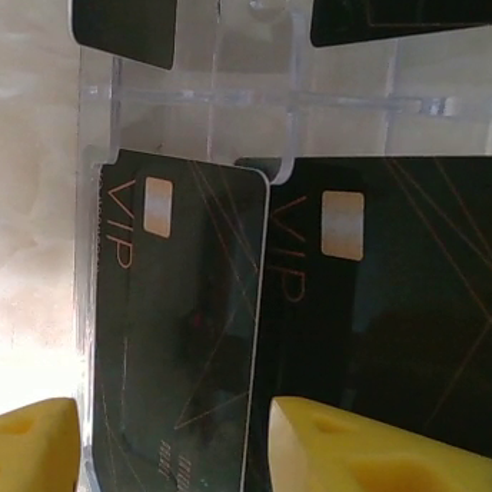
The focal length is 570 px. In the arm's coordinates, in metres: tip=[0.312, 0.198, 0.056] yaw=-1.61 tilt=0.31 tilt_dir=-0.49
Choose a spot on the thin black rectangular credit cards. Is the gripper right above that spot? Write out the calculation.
Thin black rectangular credit cards: at (179, 349)
Spot straight below the gripper: (165, 387)
Error right in the picture ≈ 0.003 m
Error up in the picture ≈ 0.007 m
Picture right, in the arm's axes = (cos(yaw), sin(yaw)) = (cos(-1.61), sin(-1.61)) = (-0.039, -0.999)
Picture up, in the arm's axes = (-sin(yaw), cos(yaw)) = (0.999, -0.039)
Move = error right × picture right + error up × picture up = 0.003 × (-0.039, -0.999) + 0.007 × (0.999, -0.039) = (0.007, -0.003) m
Goal = tip + move = (0.312, 0.198) + (0.007, -0.003) = (0.319, 0.195) m
Distance to move = √(0.007² + (-0.003)²) = 0.008 m
Lined up (within 0.02 m)? 0.008 < 0.02, so yes
